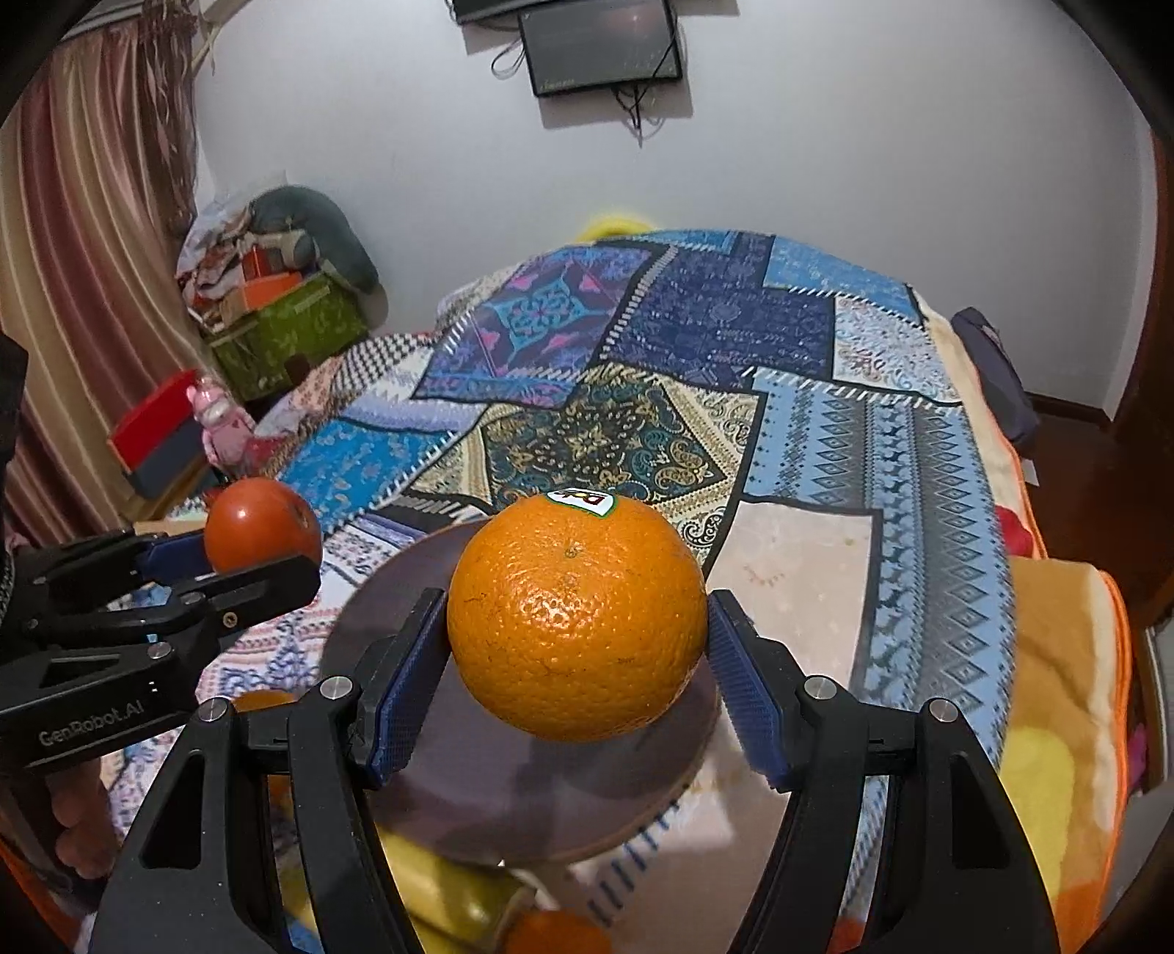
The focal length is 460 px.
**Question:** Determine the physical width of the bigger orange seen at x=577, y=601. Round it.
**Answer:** 6 centimetres

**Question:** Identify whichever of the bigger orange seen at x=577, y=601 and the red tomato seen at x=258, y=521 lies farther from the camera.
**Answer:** The red tomato

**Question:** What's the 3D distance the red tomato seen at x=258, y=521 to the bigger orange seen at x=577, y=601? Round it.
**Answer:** 11 centimetres

